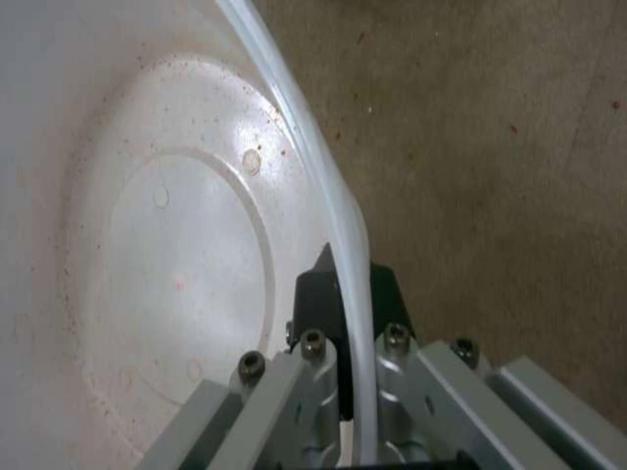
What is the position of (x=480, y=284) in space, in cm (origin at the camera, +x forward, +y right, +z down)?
(67.7, 35.5, 7.6)

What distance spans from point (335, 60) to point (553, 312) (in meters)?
0.608

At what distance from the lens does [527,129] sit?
24.41 inches

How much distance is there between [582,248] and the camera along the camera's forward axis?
2.004ft

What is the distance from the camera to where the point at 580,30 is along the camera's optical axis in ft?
1.891

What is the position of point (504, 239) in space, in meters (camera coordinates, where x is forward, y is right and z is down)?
(0.653, 0.393, 0.003)

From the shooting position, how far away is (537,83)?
606 mm

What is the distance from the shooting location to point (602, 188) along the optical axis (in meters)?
0.591

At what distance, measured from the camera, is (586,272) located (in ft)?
2.010

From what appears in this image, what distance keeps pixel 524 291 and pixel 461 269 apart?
0.403 feet

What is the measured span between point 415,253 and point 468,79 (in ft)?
0.953

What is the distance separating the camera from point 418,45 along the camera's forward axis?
66.6 cm

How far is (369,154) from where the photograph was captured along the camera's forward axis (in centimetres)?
72.8

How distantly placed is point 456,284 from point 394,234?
154 mm

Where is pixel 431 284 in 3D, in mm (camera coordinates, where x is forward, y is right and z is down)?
(712, 263, 80)

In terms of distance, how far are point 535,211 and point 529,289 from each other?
12.0cm

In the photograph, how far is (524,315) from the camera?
0.655 meters
